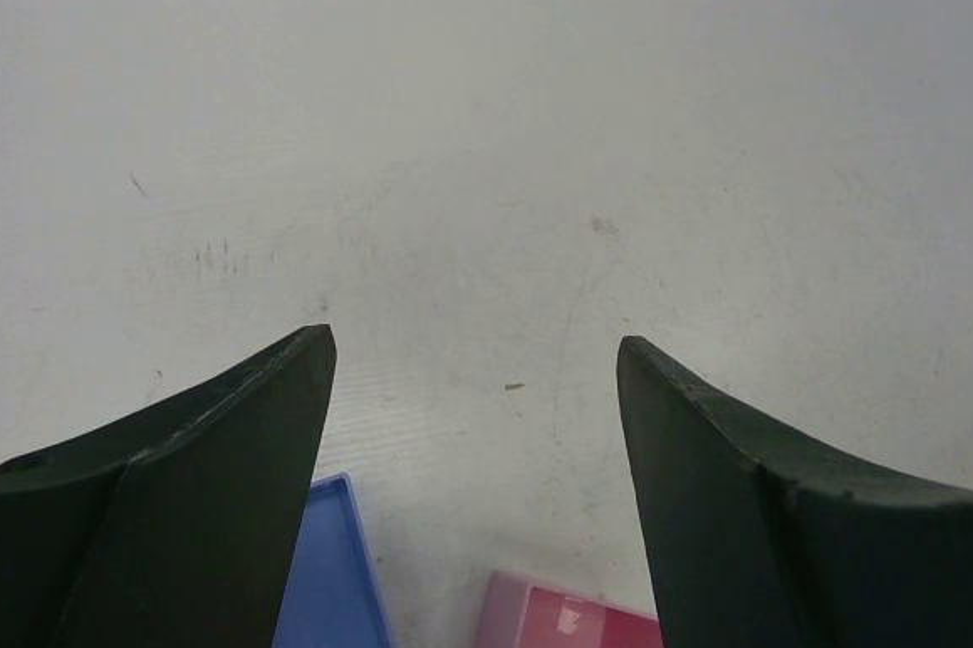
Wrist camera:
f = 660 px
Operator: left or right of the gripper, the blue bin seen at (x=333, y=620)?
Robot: left
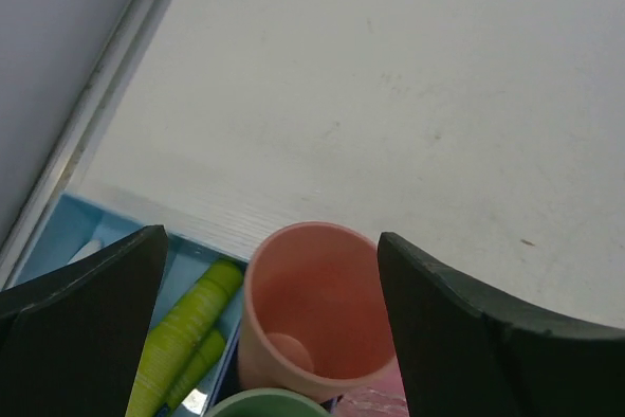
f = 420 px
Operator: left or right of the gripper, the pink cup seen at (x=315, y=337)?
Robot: right
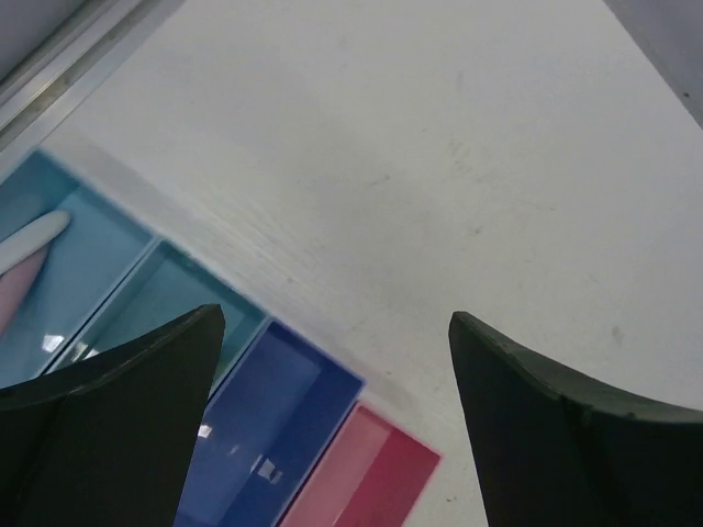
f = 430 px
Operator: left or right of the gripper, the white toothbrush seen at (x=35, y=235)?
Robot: left
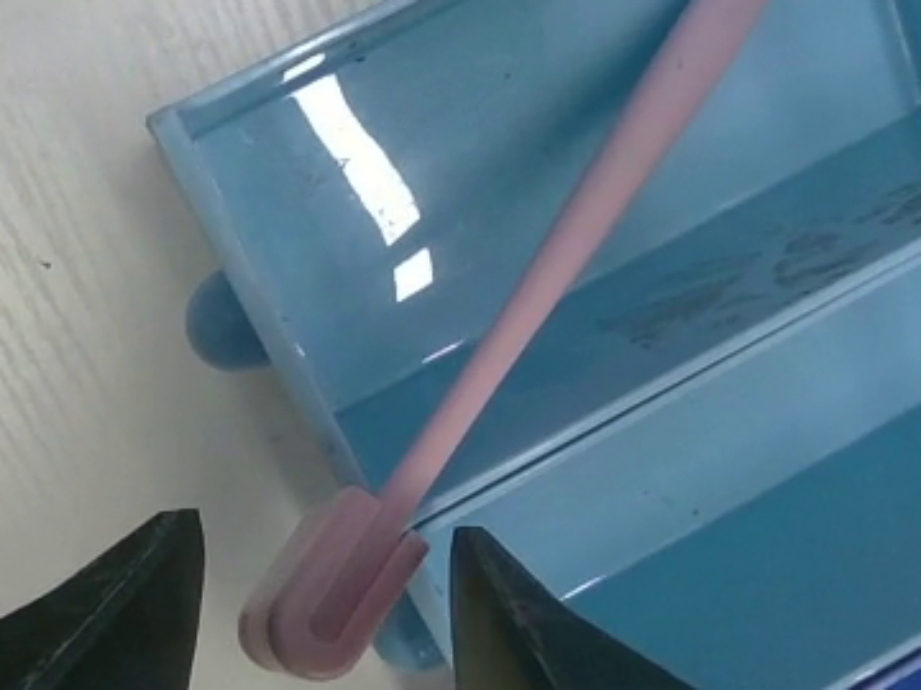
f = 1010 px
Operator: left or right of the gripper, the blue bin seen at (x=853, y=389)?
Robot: right
